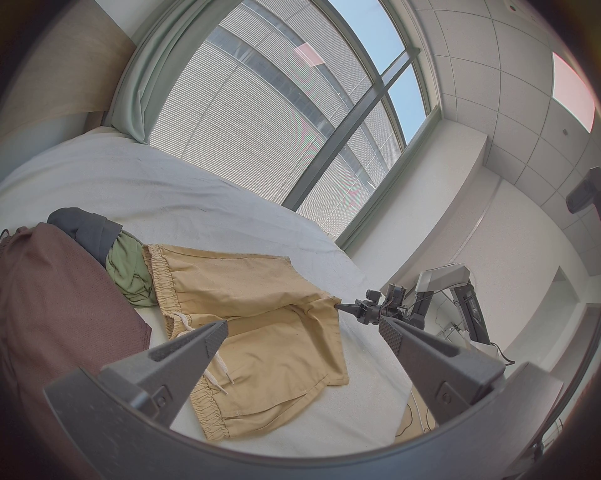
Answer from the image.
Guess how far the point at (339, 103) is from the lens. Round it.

121 cm.

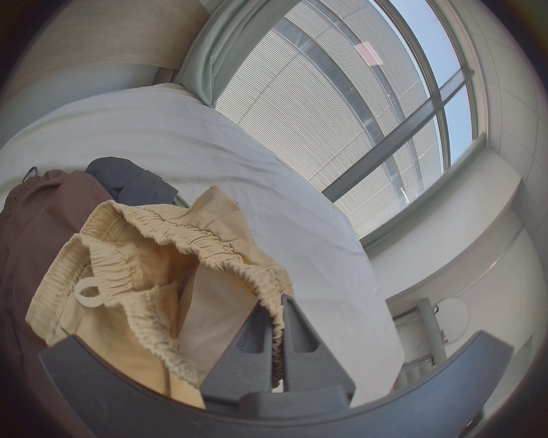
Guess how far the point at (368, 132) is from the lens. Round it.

106 cm.

